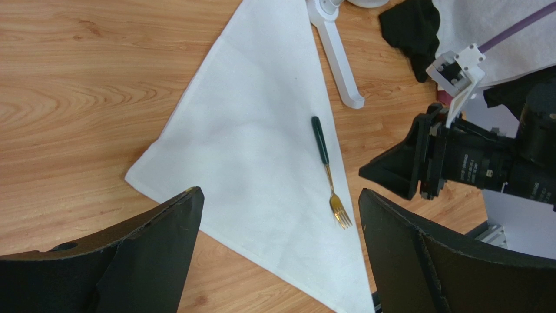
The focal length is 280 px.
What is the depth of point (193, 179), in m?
0.36
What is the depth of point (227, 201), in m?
0.39
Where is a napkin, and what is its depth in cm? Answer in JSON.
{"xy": [234, 148], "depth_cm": 39.9}
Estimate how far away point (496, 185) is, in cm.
27.5
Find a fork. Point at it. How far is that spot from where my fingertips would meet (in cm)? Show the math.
Where the fingertips would meet: at (280, 195), depth ≈ 14.9 cm
Fork: at (339, 211), depth ≈ 48.1 cm
Forward = object depth - fingertip depth = 48.1 - 14.9 = 33.2 cm
Right of the fingertips ≈ 9.8 cm
Down from the fingertips ≈ 7.0 cm
Total distance = sqrt(forward^2 + right^2 + down^2) = sqrt(33.2^2 + 9.8^2 + 7.0^2) = 35.3 cm
